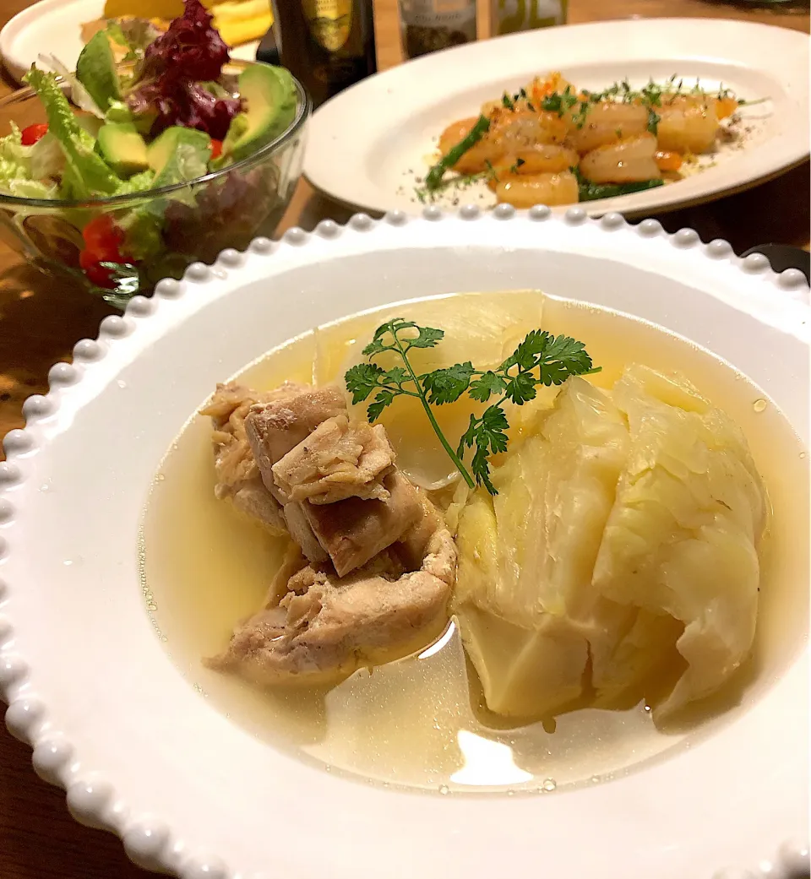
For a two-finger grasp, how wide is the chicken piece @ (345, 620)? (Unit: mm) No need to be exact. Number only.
31
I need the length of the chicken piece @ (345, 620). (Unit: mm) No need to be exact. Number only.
75
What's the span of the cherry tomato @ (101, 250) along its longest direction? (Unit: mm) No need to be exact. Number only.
27
